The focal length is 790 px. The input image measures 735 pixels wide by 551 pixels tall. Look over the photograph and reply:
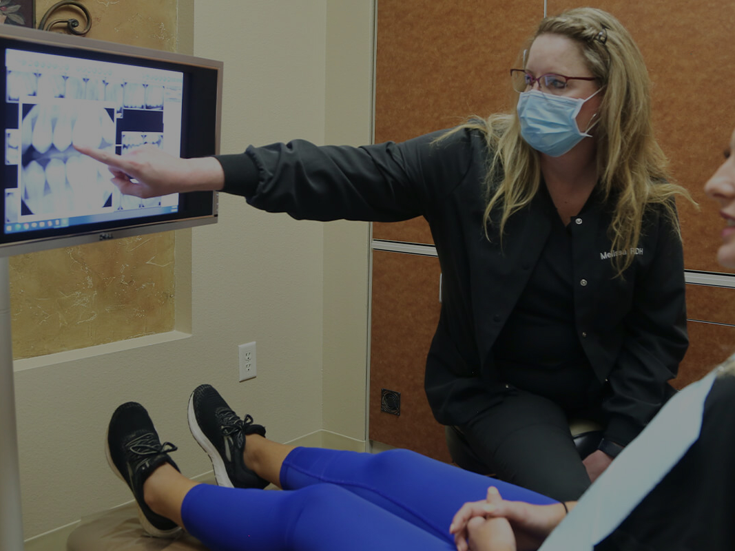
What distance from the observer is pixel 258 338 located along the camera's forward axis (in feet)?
9.41

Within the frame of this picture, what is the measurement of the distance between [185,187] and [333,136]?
158 cm

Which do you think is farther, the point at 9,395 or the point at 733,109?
the point at 733,109

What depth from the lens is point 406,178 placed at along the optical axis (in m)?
1.77

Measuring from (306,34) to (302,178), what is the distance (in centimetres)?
147

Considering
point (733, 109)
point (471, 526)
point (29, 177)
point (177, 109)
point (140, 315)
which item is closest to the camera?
point (471, 526)

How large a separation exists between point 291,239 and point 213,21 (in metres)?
0.81

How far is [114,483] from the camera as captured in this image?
2.44 meters

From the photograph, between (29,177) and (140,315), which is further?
(140,315)

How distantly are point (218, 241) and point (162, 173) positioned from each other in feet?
4.00

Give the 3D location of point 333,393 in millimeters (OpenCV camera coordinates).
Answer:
(-133, 467, 3148)

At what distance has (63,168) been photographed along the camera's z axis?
1432 mm

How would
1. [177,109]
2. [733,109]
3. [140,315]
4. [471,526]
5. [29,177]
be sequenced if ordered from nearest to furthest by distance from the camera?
[471,526], [29,177], [177,109], [733,109], [140,315]

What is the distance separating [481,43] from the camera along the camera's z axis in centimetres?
263

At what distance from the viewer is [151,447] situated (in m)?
1.74

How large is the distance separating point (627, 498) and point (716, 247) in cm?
160

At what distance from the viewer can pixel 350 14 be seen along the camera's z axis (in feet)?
9.58

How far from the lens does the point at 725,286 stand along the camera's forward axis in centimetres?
224

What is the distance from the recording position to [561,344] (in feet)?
5.75

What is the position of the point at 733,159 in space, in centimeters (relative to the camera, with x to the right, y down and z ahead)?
(45, -14, 97)

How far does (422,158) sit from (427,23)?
1148mm

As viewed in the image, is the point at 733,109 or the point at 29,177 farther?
the point at 733,109

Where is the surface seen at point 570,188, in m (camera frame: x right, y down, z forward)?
(0.46, -0.20, 1.79)
